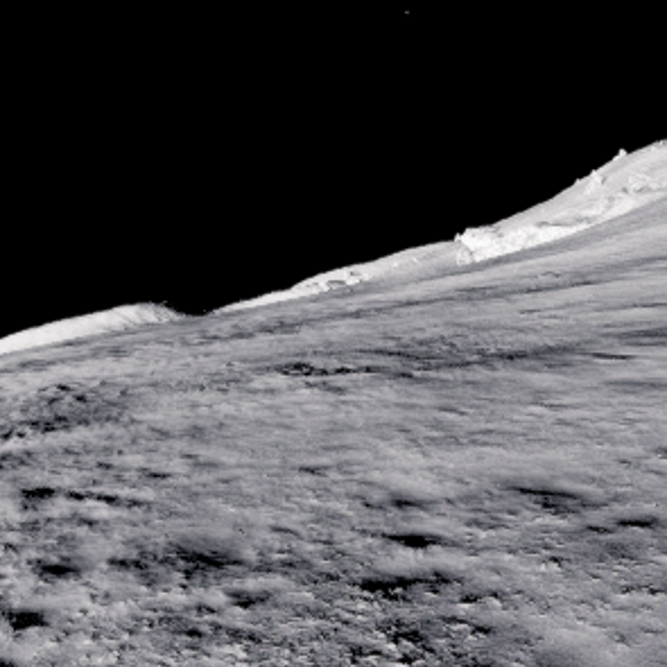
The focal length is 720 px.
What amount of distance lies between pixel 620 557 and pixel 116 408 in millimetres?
15082

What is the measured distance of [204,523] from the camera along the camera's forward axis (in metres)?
9.71

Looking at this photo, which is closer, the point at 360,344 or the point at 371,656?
the point at 371,656

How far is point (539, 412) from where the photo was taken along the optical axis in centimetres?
1295

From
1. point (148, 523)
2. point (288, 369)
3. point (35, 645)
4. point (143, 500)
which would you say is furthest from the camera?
point (288, 369)

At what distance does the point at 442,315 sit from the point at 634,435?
709 inches

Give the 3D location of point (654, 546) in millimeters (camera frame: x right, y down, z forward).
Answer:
(3088, 2004, 7559)

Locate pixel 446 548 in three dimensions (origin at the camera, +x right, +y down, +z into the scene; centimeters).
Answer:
(116, 221, 807)

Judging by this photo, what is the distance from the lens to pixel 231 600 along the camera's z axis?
24.5 feet

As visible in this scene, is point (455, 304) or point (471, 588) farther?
point (455, 304)

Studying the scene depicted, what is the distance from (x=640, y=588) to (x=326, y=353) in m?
17.2

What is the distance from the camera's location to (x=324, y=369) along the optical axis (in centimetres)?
2061

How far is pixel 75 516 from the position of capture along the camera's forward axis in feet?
35.2

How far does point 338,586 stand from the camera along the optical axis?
749 centimetres

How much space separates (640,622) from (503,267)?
42949 mm

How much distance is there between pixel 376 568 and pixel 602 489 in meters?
3.13

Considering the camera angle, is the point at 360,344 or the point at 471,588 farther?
the point at 360,344

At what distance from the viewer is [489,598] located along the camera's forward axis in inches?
273

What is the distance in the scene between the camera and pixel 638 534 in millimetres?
7841

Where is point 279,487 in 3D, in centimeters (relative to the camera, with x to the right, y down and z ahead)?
(-82, 216, 1080)

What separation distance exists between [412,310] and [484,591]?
25.7 m

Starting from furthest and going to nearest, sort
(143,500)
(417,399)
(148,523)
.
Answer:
(417,399)
(143,500)
(148,523)

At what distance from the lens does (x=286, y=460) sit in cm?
1212
